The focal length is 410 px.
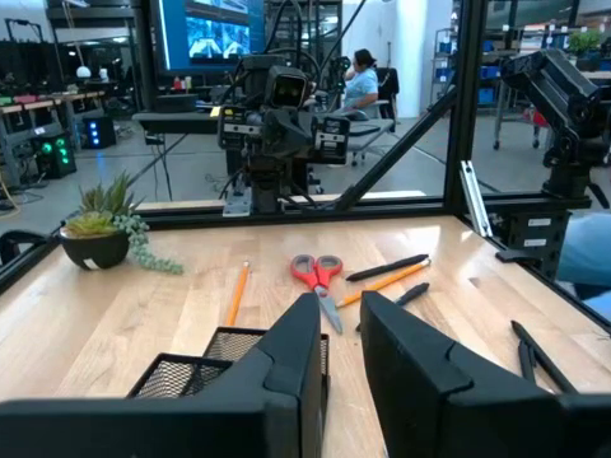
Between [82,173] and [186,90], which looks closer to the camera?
[186,90]

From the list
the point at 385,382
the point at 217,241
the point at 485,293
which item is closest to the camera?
the point at 385,382

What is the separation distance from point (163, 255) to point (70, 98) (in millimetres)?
4474

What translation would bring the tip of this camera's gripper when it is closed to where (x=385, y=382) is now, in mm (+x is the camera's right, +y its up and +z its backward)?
(8, -11, 26)

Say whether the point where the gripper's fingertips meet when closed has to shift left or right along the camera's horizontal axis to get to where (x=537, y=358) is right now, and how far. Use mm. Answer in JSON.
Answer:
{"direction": "right", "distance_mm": 212}

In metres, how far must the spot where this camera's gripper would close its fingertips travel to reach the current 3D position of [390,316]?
0.023

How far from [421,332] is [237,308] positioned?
1.409 feet

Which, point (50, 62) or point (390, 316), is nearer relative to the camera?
point (390, 316)

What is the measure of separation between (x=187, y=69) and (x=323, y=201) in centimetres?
75.0

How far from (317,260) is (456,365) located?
1.791 ft

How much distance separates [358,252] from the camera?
2.085 feet

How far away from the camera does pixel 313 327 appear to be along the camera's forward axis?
83mm

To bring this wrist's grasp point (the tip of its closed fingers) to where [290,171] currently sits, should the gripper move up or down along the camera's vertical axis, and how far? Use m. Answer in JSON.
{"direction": "up", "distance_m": 0.124}

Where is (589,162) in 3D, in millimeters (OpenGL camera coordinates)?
(524, 123, -764)

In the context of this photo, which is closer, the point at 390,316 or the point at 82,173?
the point at 390,316

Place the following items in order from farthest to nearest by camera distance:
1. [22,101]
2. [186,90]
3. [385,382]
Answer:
[22,101]
[186,90]
[385,382]

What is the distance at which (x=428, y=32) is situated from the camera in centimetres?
467.0

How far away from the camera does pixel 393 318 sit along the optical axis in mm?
87

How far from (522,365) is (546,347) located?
54 millimetres

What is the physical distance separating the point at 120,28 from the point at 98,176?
1.983 meters

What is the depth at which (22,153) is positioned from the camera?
3956mm

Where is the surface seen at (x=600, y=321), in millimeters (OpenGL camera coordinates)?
(323, -101, -454)

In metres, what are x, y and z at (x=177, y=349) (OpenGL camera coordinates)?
(-0.131, -0.123, -0.418)

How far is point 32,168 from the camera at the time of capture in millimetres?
4028

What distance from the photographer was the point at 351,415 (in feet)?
1.095

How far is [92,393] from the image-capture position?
35.9 centimetres

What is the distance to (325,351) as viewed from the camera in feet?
1.311
